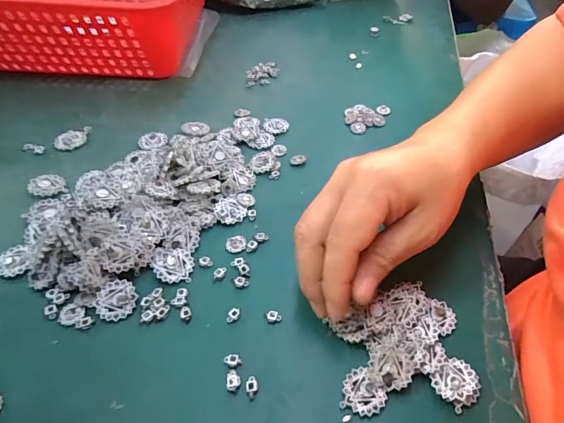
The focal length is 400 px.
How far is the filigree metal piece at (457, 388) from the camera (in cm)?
22.0
